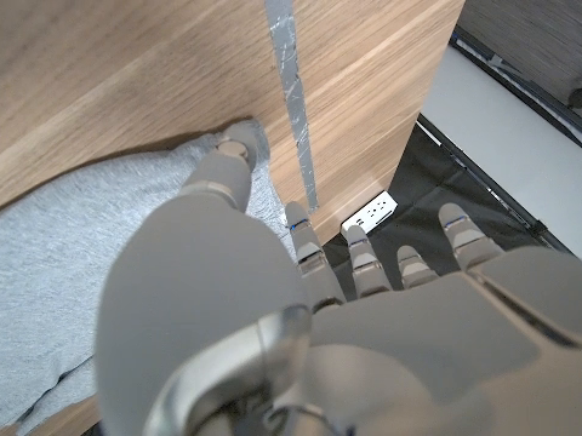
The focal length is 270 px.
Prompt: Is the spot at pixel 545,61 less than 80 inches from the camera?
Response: Yes.

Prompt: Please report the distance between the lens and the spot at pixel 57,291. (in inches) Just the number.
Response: 9.3

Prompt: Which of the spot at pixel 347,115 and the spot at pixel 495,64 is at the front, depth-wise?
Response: spot at pixel 347,115

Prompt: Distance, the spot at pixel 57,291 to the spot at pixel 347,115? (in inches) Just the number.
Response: 13.1

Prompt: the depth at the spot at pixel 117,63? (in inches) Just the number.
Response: 6.0

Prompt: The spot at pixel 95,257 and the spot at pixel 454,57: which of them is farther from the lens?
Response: spot at pixel 454,57

